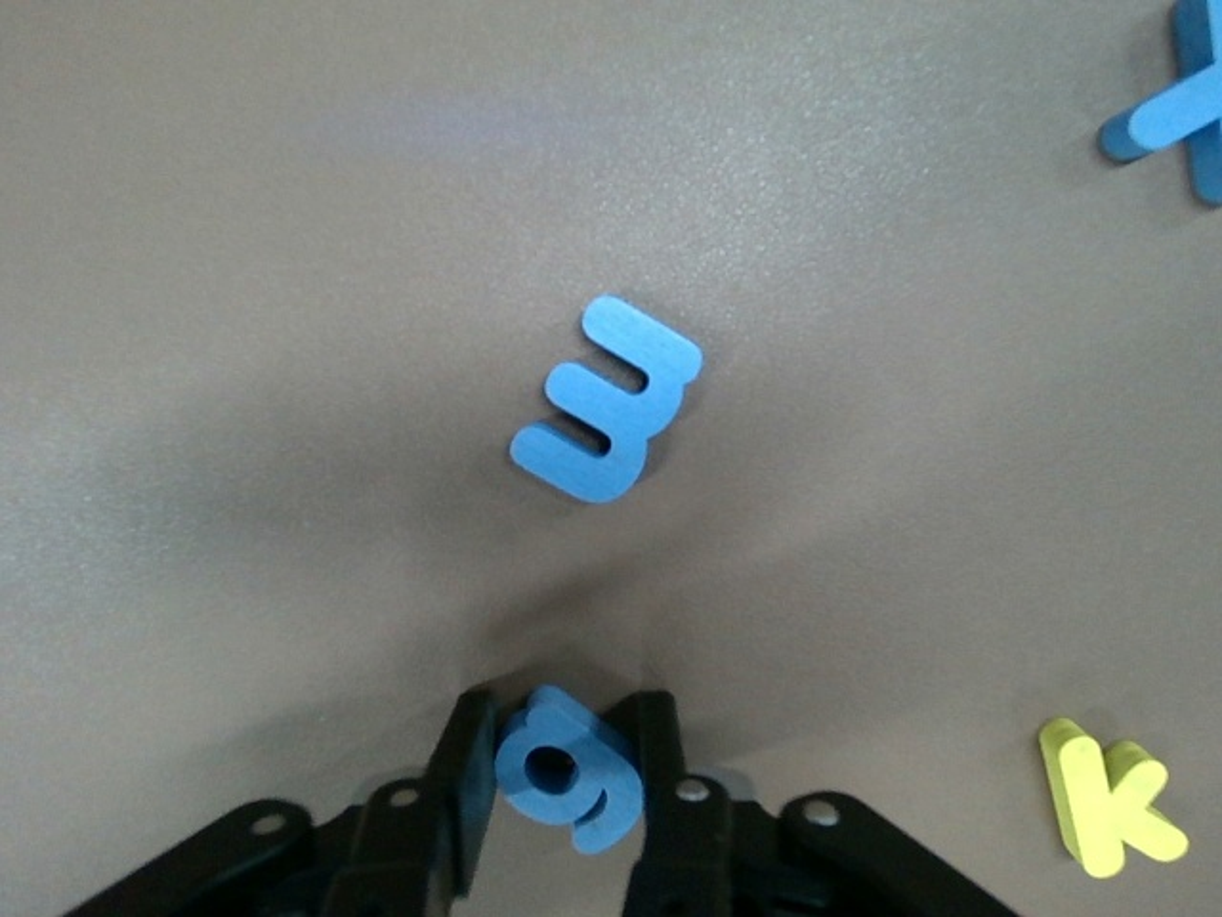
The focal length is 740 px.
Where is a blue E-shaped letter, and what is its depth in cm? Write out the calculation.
Pixel: (606, 400)
Endpoints: (551, 373), (658, 432)
Apparent size = √((658 − 551)² + (432 − 373)²) = 122 px
Physical size ≈ 2.3 cm
Distance = focal length × physical size ÷ apparent size = 740 × 2.3 ÷ 122 = 14.0 cm
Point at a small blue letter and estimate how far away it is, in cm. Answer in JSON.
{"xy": [556, 768], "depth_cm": 15.3}
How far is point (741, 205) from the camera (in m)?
0.137
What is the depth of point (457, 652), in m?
0.152
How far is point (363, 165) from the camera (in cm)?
13.5
